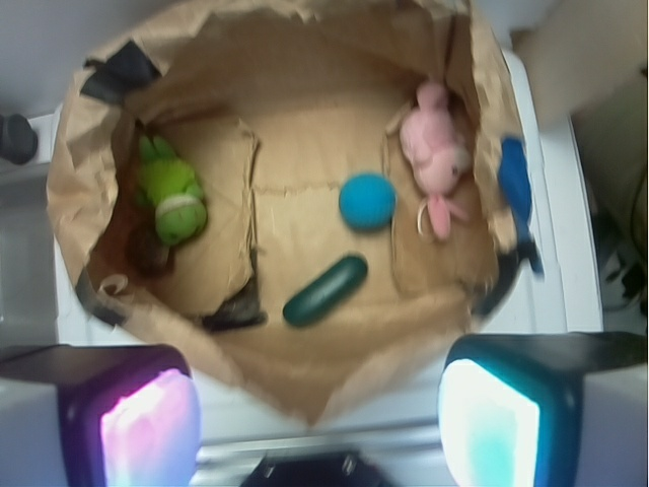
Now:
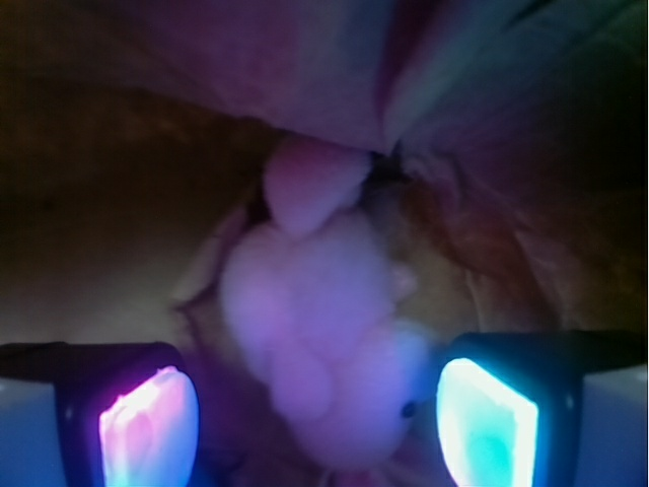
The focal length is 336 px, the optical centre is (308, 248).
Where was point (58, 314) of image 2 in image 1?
[339, 138]
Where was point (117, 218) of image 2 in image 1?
[360, 111]
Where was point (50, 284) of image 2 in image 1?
[337, 129]
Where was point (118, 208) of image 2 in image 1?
[361, 107]
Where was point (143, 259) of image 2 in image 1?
[368, 125]
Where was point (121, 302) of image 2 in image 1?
[359, 138]
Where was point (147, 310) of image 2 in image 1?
[367, 142]
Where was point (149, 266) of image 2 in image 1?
[369, 128]
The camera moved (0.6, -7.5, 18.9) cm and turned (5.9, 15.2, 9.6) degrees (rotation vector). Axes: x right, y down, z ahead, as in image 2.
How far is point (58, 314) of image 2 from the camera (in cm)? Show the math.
Same point in image 1: (339, 138)
Lens distortion: too large to triangulate
Depth by eye ≈ 8.4 cm
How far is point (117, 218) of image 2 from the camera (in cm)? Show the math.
Same point in image 1: (360, 111)
Lens distortion: small
Corrected for the turn = (360, 111) rotated by (-5.9, -15.2, -9.6) degrees = (250, 150)
Shift in x = 250 - 117 = 133 px
Pixels from centre = 250 - 308 = -58 px
Depth = (focal length * move right - pixels from centre * move ahead) / shift = (336 * 0.6 - (-58) * 18.9) / 133 = (201.6 - (-1096.2)) / 133 = 1297.8 / 133 = 9.8 cm
